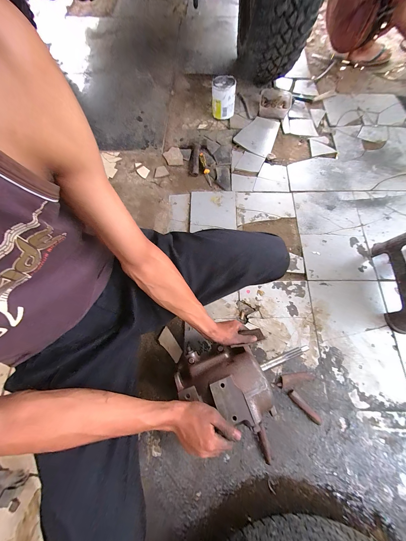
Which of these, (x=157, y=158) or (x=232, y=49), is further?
(x=232, y=49)

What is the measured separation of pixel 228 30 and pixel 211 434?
6.594ft

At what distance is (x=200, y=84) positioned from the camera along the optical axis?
107.2 cm

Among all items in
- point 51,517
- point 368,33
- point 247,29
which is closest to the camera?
point 51,517

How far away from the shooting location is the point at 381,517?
19.76 inches

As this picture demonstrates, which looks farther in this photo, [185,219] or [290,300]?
[185,219]

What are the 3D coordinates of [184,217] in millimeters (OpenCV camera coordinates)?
(-77, -223, 822)

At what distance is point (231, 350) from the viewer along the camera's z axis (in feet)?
1.707

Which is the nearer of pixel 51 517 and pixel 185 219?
pixel 51 517

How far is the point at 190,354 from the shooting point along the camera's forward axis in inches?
20.47

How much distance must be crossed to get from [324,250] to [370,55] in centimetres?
128.6

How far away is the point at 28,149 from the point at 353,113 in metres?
1.407

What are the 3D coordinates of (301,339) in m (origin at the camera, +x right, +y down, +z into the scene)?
(0.326, 0.230, 0.645)

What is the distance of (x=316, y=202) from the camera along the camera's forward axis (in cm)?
81.7

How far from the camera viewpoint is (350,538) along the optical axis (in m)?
0.436

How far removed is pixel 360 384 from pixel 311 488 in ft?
1.025

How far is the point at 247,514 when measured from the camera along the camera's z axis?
20.01 inches

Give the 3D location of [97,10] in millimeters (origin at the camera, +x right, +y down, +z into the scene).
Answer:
(-723, -1790, 1340)

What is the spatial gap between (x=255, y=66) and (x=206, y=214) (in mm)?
794

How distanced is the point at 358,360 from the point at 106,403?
72.4 centimetres

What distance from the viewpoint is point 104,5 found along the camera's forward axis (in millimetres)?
1327

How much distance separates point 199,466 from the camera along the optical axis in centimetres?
54.2

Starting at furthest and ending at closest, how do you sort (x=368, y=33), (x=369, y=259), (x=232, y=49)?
(x=232, y=49) → (x=368, y=33) → (x=369, y=259)
